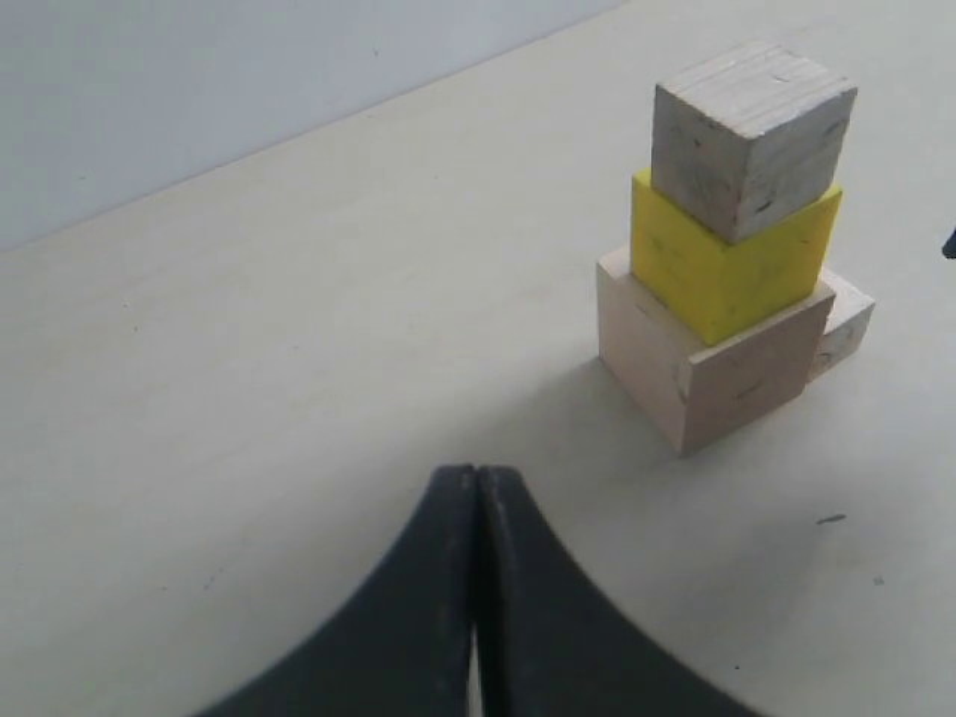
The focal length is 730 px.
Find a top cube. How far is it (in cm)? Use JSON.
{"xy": [752, 123], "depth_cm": 25.3}
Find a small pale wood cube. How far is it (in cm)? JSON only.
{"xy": [695, 389], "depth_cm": 34.1}
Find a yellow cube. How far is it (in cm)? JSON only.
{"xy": [722, 287], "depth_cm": 29.9}
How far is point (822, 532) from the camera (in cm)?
34.8
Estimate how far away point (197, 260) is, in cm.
54.2
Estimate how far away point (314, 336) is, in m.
0.476
